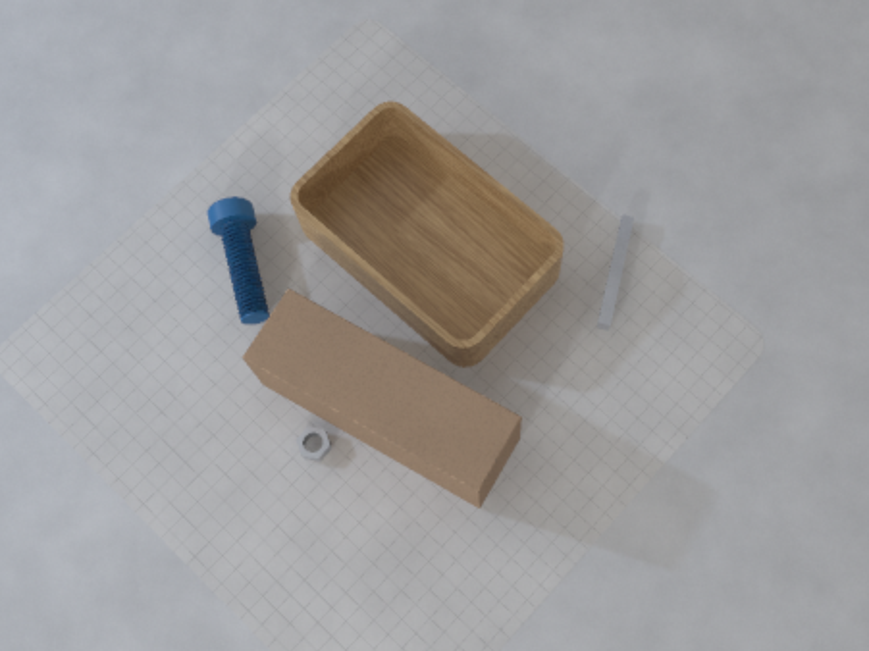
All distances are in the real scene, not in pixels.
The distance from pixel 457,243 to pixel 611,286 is 0.109 m.
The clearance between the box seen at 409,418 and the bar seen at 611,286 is 0.092 m.
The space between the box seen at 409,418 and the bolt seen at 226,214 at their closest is 0.018 m.
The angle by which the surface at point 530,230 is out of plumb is 2 degrees.
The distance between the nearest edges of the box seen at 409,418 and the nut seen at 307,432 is 0.006 m.
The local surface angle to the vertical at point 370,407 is 90 degrees.
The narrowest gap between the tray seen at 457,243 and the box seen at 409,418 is 0.023 m.
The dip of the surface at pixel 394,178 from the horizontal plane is 0 degrees.
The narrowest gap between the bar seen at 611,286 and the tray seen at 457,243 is 0.032 m.
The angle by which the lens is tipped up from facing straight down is 19 degrees.
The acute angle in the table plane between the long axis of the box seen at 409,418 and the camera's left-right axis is 31 degrees.
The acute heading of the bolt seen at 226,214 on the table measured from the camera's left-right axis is 75 degrees.
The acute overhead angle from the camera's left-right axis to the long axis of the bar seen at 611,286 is 75 degrees.
